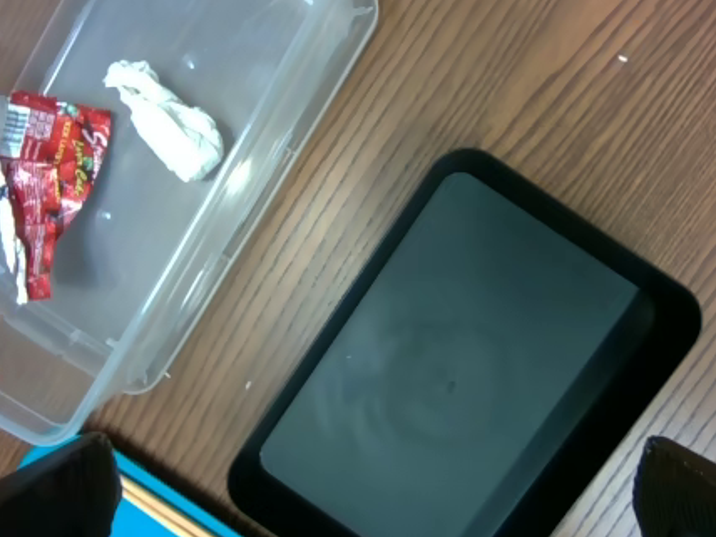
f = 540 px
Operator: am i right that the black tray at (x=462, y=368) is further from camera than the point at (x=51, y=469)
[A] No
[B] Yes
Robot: B
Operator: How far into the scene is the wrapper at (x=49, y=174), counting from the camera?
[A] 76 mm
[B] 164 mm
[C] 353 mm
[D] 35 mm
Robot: C
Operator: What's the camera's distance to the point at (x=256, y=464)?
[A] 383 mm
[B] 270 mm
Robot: A
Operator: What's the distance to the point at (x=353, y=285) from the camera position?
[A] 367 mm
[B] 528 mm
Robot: A
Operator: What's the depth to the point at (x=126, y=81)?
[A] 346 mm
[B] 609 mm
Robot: A
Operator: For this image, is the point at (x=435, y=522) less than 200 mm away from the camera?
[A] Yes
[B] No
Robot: B
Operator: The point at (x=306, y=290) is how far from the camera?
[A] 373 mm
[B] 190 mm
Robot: A
